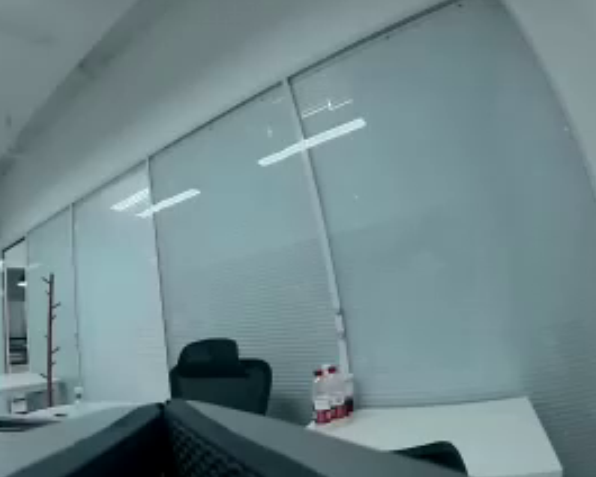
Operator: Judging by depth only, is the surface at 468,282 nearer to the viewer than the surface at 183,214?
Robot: yes
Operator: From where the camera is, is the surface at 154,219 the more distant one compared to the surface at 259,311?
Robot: yes
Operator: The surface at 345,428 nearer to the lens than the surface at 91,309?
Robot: yes
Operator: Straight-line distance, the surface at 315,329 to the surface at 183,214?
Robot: 0.97 m
